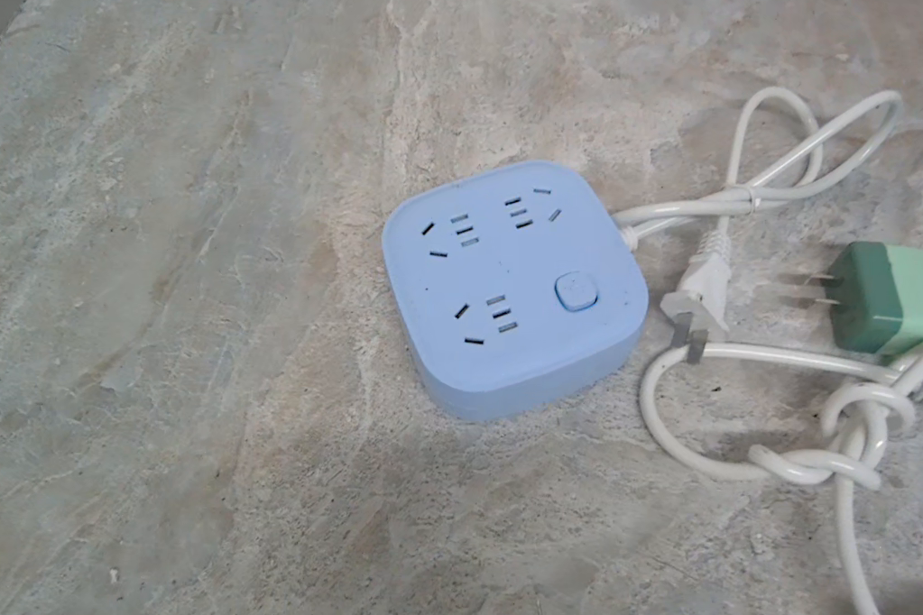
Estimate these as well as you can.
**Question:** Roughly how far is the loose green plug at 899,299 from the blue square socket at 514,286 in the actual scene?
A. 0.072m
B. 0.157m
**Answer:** B

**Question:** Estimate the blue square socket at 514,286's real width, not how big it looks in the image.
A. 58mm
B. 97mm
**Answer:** B

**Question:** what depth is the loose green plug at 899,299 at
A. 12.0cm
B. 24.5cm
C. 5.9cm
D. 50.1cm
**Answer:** B

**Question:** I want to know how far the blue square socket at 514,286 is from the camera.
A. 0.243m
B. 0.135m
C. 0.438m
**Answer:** A

